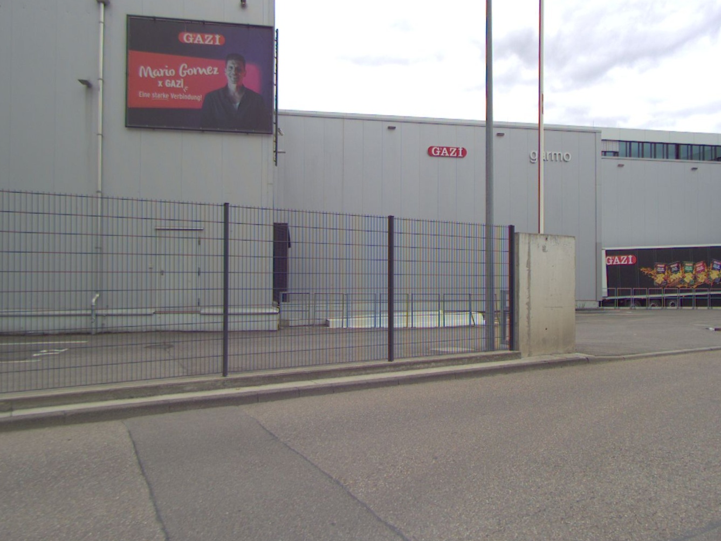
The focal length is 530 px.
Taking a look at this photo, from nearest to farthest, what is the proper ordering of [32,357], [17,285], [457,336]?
[32,357], [457,336], [17,285]

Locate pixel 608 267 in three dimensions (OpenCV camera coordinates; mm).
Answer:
(14481, -145, 31193)

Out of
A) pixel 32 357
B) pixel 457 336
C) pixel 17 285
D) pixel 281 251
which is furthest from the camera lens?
pixel 281 251

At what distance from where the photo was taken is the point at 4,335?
13.0 metres

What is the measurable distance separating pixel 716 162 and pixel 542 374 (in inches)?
1486

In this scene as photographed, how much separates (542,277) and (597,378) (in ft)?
8.02

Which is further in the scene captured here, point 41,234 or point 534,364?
point 41,234

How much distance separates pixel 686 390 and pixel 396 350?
449cm

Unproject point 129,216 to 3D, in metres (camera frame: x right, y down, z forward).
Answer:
(-6.33, -1.43, 14.50)

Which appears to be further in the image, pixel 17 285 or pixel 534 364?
pixel 17 285

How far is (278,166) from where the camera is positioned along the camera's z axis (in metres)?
26.5

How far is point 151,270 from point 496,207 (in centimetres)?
1935

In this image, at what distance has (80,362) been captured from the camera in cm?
854

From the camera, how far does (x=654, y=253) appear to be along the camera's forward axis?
31683 millimetres

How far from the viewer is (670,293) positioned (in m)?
31.8

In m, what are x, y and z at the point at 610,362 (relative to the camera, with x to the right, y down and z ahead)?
(4.17, 1.48, 8.87)

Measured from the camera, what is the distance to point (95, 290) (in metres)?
14.3

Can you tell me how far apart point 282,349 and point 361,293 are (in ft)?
57.5

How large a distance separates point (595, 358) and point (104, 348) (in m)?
9.56

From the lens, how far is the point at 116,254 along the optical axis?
1444 cm

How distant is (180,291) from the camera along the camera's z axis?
1463 cm

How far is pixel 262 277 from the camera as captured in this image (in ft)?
49.5

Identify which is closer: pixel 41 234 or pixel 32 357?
pixel 32 357
